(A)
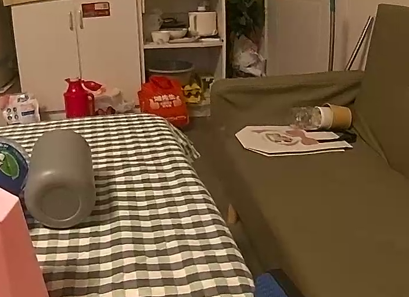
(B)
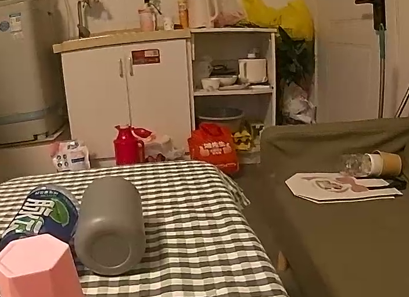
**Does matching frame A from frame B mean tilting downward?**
yes

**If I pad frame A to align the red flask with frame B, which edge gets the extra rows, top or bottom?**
top

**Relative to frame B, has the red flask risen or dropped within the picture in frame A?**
risen

